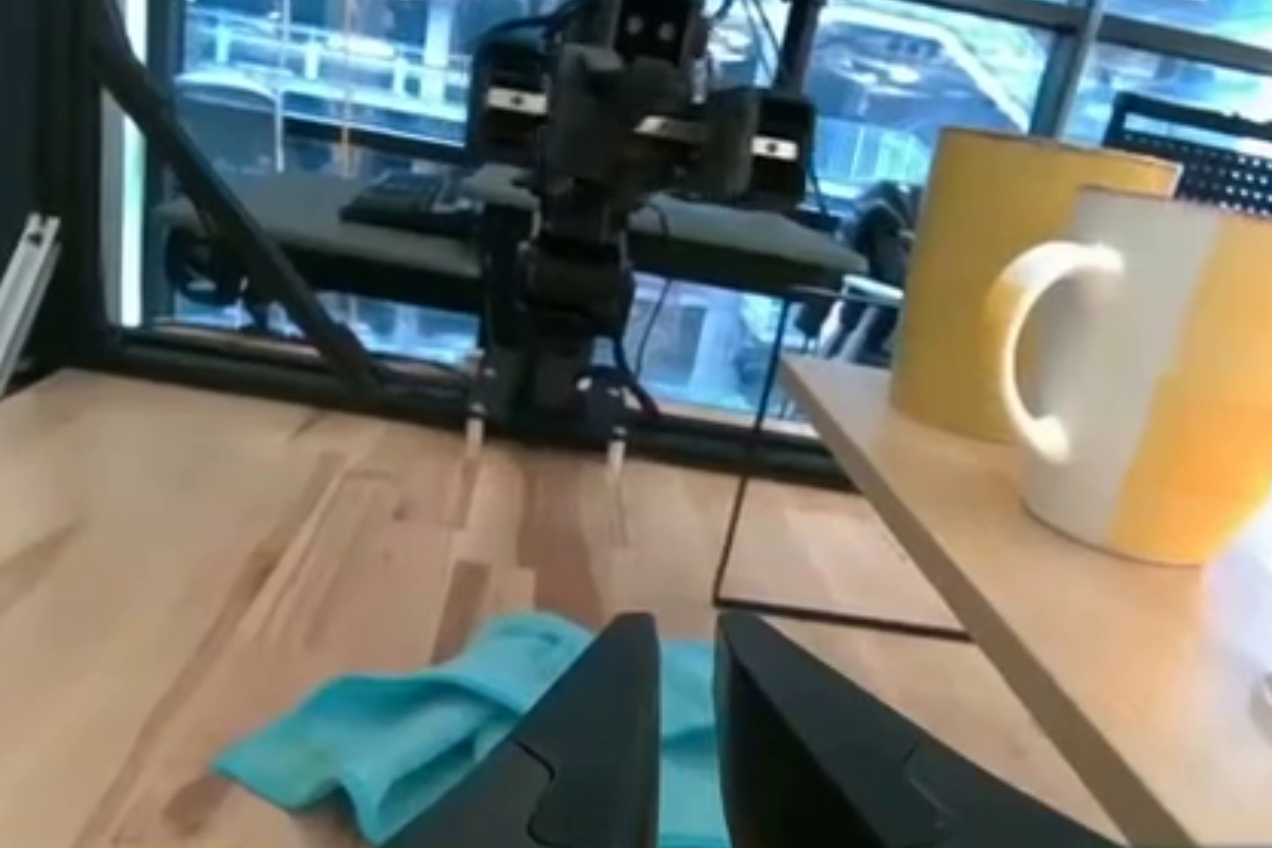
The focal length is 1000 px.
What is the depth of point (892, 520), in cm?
32.4
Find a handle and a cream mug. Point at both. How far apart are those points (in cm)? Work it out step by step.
Handle: at (1056, 263), depth ≈ 27.3 cm
Cream mug: at (1218, 300), depth ≈ 26.2 cm
Difference in the image plane ≈ 4.0 cm
Depth difference = 27.3 - 26.2 = 1.1 cm
Straight-line distance = √(difference in the image plane² + depth difference²) = √(4.0² + 1.1²) = 4.1 cm
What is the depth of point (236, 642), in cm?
43.7
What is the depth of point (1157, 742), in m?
0.199
